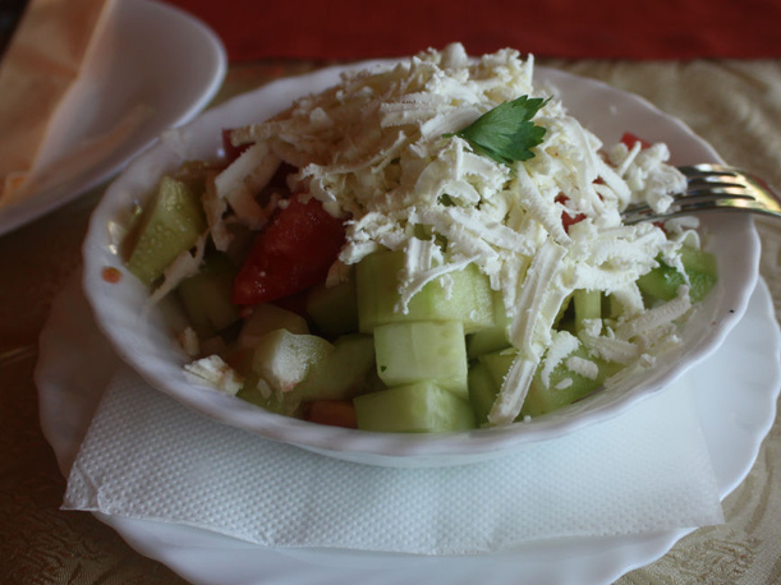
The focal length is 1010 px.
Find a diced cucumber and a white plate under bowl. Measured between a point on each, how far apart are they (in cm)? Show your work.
Diced cucumber: at (426, 302), depth: about 24.2 cm
White plate under bowl: at (413, 579), depth: about 23.4 cm
Difference across the image: about 6.5 cm
Depth difference = 24.2 - 23.4 = 0.8 cm
Total distance = sqrt(difference across the image^2 + depth difference^2) = sqrt(6.5^2 + 0.8^2) = 6.5 cm
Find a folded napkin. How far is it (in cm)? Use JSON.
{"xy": [391, 500], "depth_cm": 24.6}
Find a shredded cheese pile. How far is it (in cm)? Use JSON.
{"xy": [472, 202], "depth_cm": 25.2}
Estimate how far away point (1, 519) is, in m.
0.264
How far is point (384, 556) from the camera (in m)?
0.239
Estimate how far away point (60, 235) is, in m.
0.357
